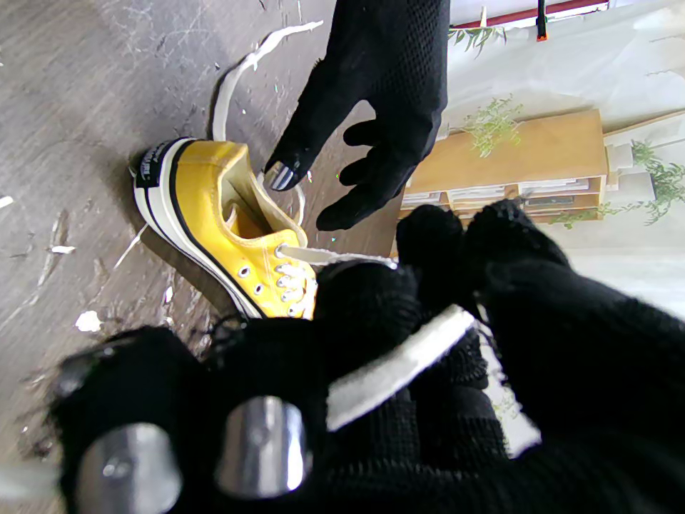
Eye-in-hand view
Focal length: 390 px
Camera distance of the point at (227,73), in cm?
33.4 cm.
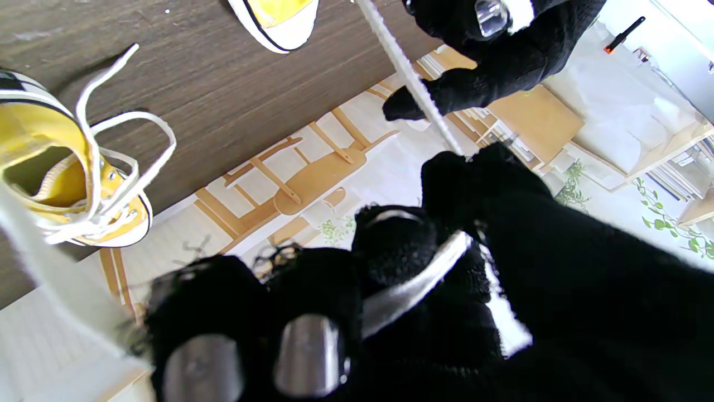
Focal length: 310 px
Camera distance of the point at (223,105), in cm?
34.6 cm.
